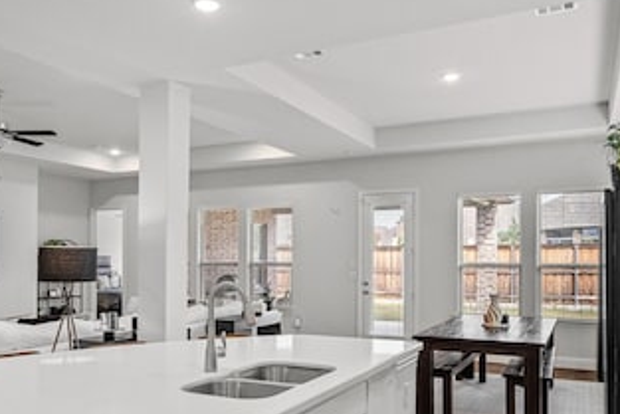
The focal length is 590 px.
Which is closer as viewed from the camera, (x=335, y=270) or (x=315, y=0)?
(x=315, y=0)

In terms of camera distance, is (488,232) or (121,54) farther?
(488,232)

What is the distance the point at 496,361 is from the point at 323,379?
18.5 feet

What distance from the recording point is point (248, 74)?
4.80 m

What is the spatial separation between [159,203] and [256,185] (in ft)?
14.1

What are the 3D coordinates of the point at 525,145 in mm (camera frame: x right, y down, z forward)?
(2522, -686, 7176)

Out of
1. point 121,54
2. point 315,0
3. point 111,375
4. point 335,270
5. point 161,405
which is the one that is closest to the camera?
point 161,405

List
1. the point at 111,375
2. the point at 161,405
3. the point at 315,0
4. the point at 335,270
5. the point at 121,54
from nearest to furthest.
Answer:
the point at 161,405 → the point at 111,375 → the point at 315,0 → the point at 121,54 → the point at 335,270

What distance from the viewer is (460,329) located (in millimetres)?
5048

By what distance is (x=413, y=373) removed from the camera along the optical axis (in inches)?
119

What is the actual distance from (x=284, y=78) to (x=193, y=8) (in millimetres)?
2005

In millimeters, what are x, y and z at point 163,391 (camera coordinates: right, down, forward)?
(-484, 611, 1893)

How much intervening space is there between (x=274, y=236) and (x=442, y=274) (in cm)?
257

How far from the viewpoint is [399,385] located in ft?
9.17

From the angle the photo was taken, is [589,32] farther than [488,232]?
No

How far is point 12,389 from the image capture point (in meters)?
1.86

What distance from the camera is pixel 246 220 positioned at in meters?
8.89

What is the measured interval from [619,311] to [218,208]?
697cm

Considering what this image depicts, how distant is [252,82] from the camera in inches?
192

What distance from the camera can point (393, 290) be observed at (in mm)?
7849

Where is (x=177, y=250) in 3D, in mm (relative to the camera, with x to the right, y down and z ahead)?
(-1038, 353, 4591)

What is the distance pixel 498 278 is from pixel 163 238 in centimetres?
438

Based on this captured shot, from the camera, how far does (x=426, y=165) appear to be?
7732 mm
